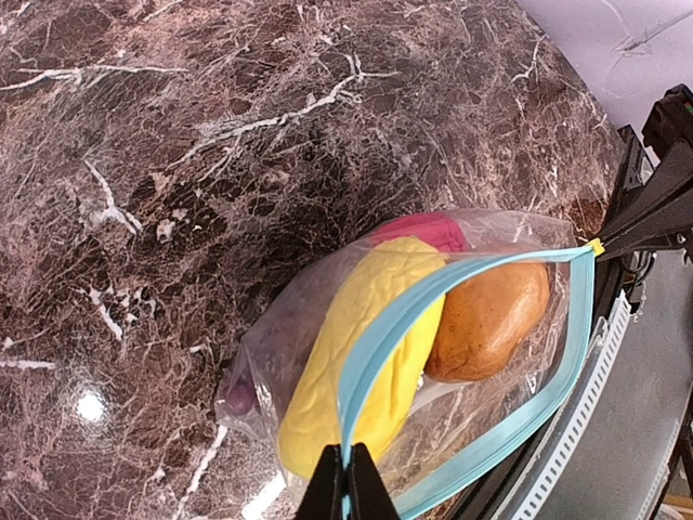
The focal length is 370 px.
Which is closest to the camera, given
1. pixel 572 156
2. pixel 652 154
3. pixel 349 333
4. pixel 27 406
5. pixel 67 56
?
pixel 349 333

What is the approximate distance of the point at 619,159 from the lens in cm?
46.8

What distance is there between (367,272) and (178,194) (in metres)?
0.157

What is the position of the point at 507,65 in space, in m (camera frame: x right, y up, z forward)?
(0.215, 0.248, 0.392)

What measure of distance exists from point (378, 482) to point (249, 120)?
10.27 inches

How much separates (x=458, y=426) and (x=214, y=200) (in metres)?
0.266

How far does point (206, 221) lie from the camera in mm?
244

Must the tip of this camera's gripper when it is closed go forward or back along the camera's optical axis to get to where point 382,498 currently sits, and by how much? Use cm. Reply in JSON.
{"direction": "back", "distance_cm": 2.8}

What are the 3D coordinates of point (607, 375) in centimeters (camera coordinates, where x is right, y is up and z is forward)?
(34.4, -14.4, 37.1)

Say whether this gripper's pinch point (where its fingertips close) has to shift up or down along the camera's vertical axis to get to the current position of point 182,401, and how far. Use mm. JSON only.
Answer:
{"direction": "down", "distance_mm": 38}

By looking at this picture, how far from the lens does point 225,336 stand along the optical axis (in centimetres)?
23.7

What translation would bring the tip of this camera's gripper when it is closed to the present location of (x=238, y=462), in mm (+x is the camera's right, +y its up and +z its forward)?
(-70, -84, 133)

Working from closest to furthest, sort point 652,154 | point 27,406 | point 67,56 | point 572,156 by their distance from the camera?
point 27,406 < point 67,56 < point 572,156 < point 652,154

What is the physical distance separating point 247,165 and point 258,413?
0.574ft

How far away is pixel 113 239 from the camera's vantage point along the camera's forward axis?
8.65 inches

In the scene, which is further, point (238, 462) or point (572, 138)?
point (572, 138)

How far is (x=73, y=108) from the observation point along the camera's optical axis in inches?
8.58

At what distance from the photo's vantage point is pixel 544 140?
389 mm

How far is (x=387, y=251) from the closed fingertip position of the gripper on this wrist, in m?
0.097

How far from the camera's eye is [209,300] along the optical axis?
23.7 centimetres

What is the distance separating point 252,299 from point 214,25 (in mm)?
238

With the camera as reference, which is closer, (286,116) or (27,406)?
(27,406)

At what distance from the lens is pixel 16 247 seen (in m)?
0.192

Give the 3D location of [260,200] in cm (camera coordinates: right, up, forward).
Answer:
(-5.5, 4.3, 26.0)

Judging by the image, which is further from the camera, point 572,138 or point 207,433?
point 572,138

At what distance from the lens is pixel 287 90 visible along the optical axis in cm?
28.1

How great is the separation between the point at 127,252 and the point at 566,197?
0.454 meters
